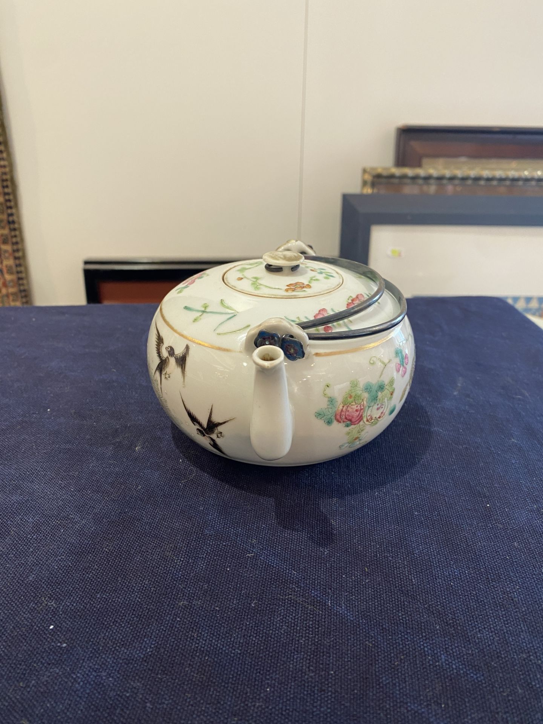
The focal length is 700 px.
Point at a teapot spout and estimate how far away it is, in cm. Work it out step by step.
Pixel: (271, 405)
Edge pixels: (269, 347), (272, 458)
Apparent span = √((272 − 269)² + (458 − 347)²) = 111 px
Physical span ≈ 5.5 cm
Depth = focal length × physical span / apparent span = 700 × 5.5 / 111 = 34.7 cm
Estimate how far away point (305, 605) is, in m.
0.341
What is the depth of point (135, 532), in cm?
37.8
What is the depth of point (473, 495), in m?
0.407
